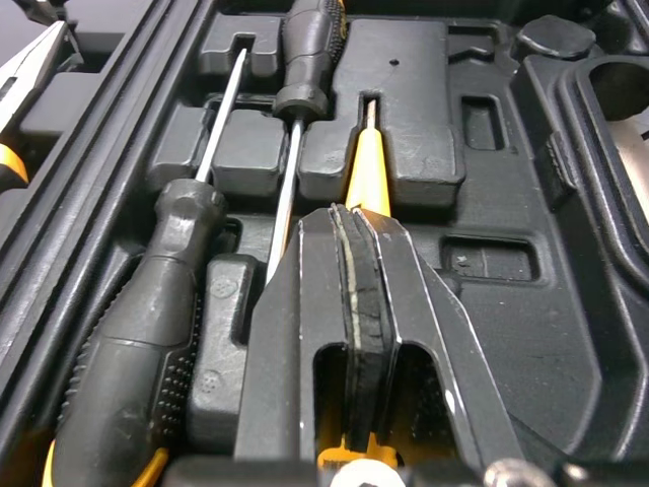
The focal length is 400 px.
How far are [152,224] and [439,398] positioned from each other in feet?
0.330

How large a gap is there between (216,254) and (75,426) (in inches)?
2.16

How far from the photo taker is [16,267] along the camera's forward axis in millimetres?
94

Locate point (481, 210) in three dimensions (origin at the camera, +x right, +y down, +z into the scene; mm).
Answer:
(49, -10, 124)

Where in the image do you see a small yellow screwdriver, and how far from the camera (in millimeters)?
(367, 167), 116 millimeters

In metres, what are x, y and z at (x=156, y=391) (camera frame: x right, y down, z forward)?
(-0.035, 0.031, 0.082)

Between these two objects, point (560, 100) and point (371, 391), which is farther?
point (560, 100)

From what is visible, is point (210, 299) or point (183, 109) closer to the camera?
point (210, 299)

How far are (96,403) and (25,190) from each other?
2.73 inches

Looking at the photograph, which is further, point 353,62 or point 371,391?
point 353,62

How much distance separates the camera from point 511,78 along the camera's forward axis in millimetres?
153

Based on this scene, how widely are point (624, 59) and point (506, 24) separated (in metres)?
0.062

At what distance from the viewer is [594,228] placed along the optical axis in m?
0.104

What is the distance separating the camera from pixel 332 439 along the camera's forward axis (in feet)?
0.208

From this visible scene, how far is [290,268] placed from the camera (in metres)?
0.071

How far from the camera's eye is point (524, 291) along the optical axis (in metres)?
0.109

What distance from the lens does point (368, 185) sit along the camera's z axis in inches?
4.33

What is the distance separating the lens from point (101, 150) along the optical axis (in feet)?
0.390
